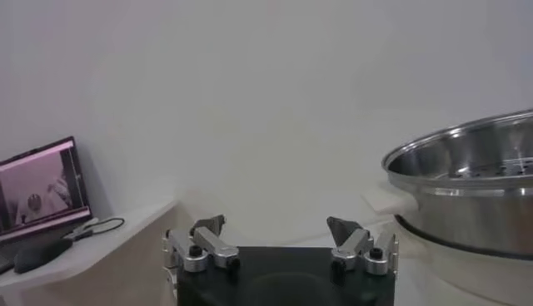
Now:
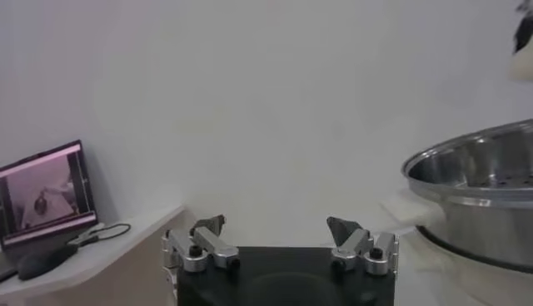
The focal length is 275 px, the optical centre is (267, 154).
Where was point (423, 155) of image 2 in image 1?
[403, 149]
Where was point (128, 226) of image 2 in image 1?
[122, 220]
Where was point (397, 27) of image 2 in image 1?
[383, 25]
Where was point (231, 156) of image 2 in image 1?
[223, 151]
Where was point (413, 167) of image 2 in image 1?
[393, 161]
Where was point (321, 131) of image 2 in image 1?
[309, 126]
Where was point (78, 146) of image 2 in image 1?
[71, 143]
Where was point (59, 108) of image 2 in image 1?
[51, 105]
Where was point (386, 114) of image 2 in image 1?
[373, 109]
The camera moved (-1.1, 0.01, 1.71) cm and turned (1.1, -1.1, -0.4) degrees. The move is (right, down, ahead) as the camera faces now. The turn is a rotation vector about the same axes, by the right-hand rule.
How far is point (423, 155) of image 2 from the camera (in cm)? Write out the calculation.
Same point in image 1: (403, 149)
Lens distortion: small
With the camera's turn undone = (403, 149) rotated by (-1.1, 1.1, 0.4) degrees = (410, 155)
Parallax in x = 410 - 423 = -13 px
Pixels from centre = 410 - 267 = 143 px
Depth = (focal length * move right - pixels from centre * move ahead) / parallax = (275 * (-1.1) - 143 * 1.71) / (-13) = (-302.5 - 244.53) / (-13) = -547.03 / (-13) = 42.1 cm
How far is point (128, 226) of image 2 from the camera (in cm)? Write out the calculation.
Same point in image 1: (122, 220)
Lens distortion: small
With the camera's turn undone = (122, 220) rotated by (-1.1, 1.1, 0.4) degrees = (128, 224)
Parallax in y = 224 - 226 = -2 px, too small to triangulate
Depth ≈ 63.3 cm
